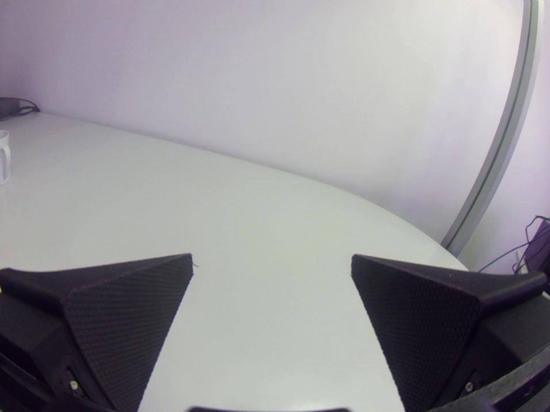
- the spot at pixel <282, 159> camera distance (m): 0.772
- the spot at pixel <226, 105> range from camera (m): 0.698
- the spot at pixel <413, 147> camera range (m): 0.722
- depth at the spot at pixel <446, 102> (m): 0.643
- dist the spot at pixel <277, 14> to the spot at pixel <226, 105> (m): 0.300
